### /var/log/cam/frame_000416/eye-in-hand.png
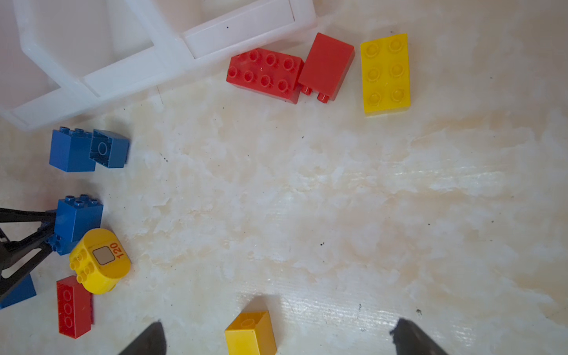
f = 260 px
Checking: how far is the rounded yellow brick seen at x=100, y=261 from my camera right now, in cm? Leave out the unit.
27.8
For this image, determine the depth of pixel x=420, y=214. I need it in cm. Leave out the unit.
21.0
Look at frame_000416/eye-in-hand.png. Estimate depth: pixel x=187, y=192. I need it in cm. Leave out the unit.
27.8
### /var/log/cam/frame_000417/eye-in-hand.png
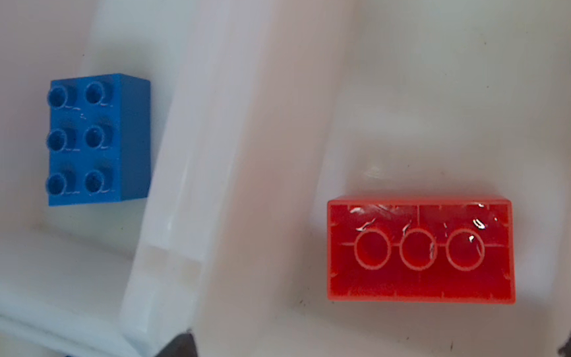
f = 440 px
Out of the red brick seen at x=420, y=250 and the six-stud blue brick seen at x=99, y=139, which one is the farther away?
six-stud blue brick
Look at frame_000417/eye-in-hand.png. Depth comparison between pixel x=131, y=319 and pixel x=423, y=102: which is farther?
pixel x=423, y=102
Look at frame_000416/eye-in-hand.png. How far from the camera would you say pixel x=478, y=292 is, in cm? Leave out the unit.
19.9
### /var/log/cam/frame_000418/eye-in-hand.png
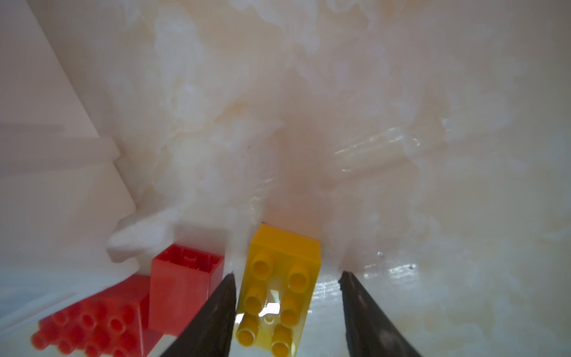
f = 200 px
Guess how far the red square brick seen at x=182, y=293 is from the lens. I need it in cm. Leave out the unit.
9.8
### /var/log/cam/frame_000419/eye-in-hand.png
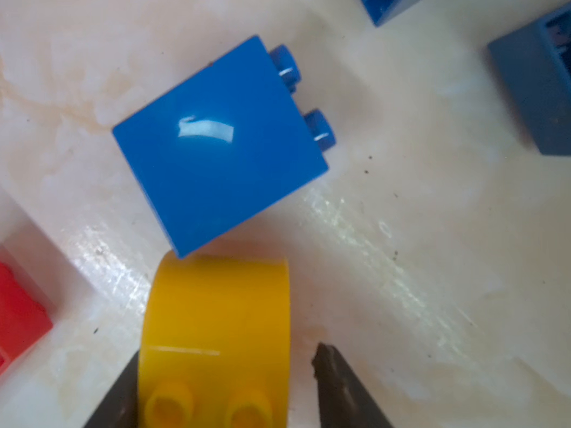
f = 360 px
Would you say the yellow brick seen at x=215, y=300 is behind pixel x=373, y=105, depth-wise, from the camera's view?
nope
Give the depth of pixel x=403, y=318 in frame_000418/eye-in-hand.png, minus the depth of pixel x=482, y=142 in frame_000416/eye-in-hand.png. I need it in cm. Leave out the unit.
-9.4
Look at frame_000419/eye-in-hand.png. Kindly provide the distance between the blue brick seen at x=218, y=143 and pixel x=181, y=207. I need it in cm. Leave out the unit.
1.6
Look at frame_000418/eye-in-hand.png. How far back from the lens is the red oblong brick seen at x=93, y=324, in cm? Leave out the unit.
10.1
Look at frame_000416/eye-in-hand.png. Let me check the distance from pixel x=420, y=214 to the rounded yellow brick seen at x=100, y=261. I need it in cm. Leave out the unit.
32.2
